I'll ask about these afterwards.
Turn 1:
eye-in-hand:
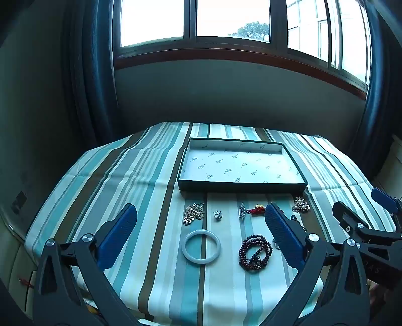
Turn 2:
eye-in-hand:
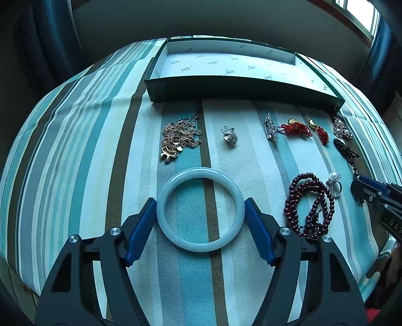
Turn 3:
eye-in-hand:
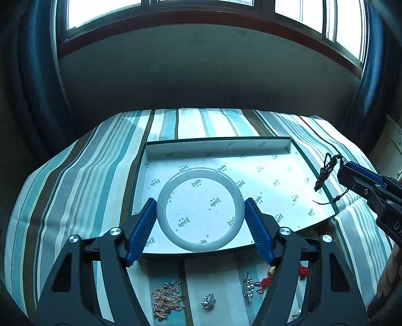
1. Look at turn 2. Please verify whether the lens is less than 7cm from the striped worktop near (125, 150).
No
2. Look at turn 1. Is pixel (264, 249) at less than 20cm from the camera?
No
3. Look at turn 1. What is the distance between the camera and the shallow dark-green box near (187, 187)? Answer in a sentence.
Looking through the camera, the shallow dark-green box near (187, 187) is about 35.5cm away.
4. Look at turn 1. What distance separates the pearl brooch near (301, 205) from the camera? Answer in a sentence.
The photo places the pearl brooch near (301, 205) at a depth of 30.4cm.
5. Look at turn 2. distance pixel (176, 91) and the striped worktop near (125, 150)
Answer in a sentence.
The distance of pixel (176, 91) from the striped worktop near (125, 150) is about 9.4cm.
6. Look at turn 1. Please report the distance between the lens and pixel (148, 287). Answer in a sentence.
The estimated depth of pixel (148, 287) from the camera is 18.0cm.
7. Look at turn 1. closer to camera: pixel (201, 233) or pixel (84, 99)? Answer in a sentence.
Out of pixel (201, 233) and pixel (84, 99), closest to the camera is pixel (201, 233).
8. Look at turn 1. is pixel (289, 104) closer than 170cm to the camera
Yes
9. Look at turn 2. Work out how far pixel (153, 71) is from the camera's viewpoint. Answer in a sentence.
Looking through the camera, pixel (153, 71) is about 18.7cm away.
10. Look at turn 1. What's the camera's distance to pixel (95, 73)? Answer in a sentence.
Measured from the camera, pixel (95, 73) is 58.5cm away.
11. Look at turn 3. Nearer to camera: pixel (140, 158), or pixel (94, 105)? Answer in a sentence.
Between pixel (140, 158) and pixel (94, 105), the lens is nearest to pixel (140, 158).
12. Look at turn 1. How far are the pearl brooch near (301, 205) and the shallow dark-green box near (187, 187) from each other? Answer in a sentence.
The distance of the pearl brooch near (301, 205) from the shallow dark-green box near (187, 187) is about 27.9cm.
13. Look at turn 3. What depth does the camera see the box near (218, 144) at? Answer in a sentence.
Measured from the camera, the box near (218, 144) is 31.5cm away.
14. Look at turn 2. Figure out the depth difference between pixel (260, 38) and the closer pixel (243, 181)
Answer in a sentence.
Along the viewing axis, pixel (260, 38) lies beyond pixel (243, 181) by 30.6cm.
